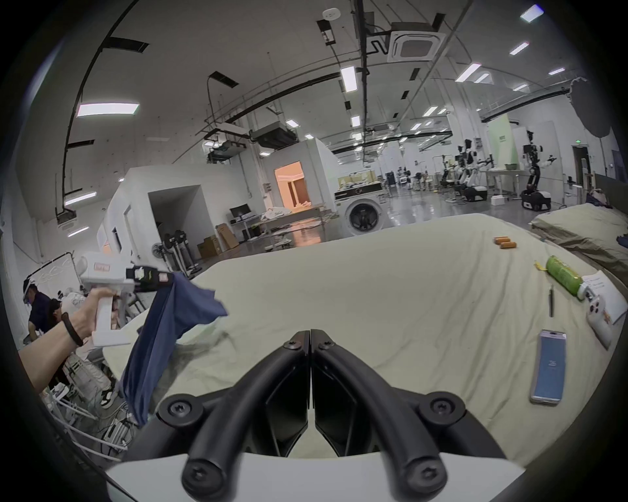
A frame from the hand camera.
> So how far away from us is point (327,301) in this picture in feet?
1.8 feet
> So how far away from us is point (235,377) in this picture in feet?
1.1 feet
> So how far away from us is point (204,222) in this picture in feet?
17.6 feet
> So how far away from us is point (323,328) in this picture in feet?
1.4 feet
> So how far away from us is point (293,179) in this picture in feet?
24.3 feet
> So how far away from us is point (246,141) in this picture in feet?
20.3 feet
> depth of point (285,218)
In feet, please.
7.6 feet
